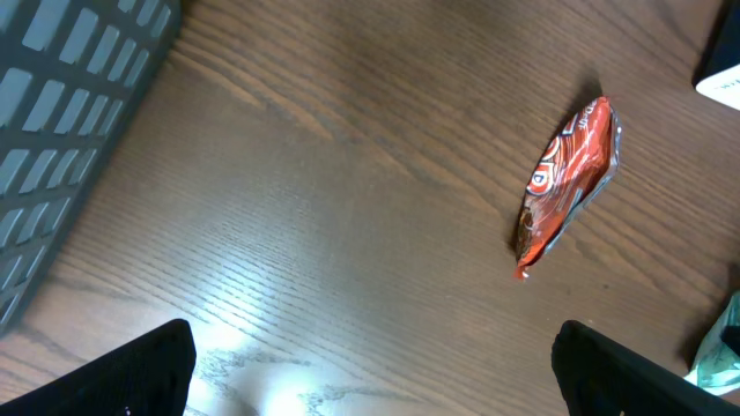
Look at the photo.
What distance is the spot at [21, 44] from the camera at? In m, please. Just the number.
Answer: 0.167
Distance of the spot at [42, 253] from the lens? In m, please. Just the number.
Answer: 0.278
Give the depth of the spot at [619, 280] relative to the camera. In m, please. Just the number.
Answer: 0.354
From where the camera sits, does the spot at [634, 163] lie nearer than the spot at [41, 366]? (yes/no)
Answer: no
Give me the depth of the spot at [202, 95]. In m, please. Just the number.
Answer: 0.296
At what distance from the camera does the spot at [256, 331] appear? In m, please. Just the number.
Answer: 0.318
